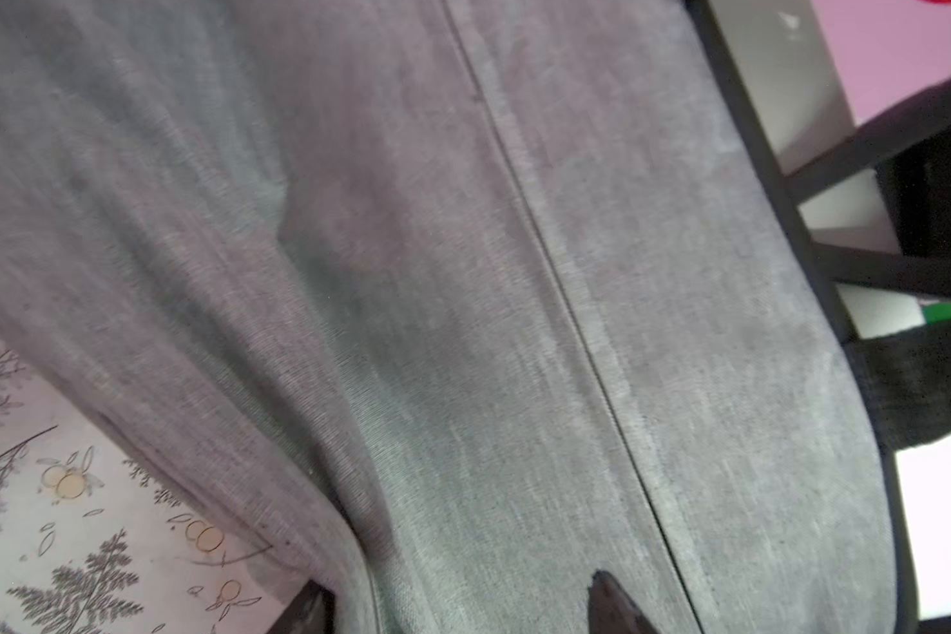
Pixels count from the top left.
<question>Estimate the sideways and vertical offset of the grey fabric at pixel (348, 205) from the gripper's line of sight.</question>
<answer>Left by 0.037 metres, then up by 0.062 metres</answer>
<question>Along the gripper's pointing direction, how far is the fingertip plane from the grey fabric at pixel (348, 205)?</question>
<answer>0.068 metres</answer>
